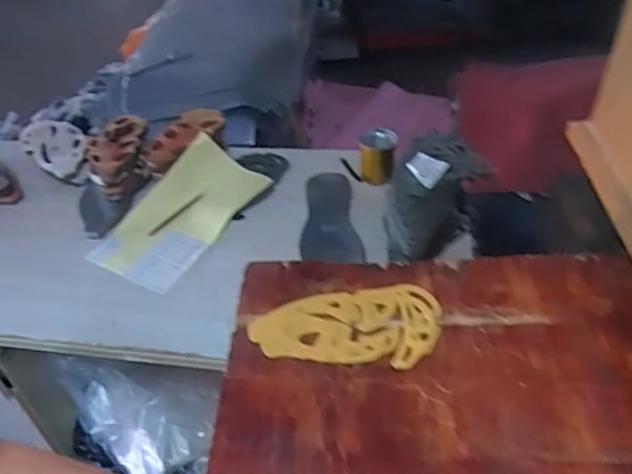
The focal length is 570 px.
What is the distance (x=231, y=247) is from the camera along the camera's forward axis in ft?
3.389

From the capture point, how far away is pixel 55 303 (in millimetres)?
999

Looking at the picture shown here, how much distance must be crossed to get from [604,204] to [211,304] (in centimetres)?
61.4

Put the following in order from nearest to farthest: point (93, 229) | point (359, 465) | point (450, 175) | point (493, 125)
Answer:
point (359, 465) → point (450, 175) → point (93, 229) → point (493, 125)

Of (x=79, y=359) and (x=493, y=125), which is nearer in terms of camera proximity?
(x=79, y=359)

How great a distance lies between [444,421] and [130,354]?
0.514m

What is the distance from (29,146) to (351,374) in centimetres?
101.4

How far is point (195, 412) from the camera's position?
1204 mm

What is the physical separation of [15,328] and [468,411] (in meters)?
0.751

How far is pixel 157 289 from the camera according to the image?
39.11 inches

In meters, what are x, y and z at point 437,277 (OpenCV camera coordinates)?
(0.163, 0.054, 0.776)

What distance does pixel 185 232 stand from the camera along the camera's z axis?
110.6 cm

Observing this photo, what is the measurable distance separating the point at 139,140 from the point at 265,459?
782 mm

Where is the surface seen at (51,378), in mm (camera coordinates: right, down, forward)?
(-564, 303, 1181)

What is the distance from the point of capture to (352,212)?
112.6 cm

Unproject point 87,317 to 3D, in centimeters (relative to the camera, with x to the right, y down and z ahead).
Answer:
(-40.0, 14.1, 96.9)

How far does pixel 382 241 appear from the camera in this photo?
1.086 metres

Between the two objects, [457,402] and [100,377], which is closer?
[457,402]

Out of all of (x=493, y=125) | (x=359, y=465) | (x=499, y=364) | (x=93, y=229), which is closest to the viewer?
(x=359, y=465)

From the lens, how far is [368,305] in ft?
2.451

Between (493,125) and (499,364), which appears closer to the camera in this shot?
(499,364)

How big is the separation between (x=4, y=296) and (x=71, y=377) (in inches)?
9.73

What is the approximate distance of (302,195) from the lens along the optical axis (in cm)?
112.3
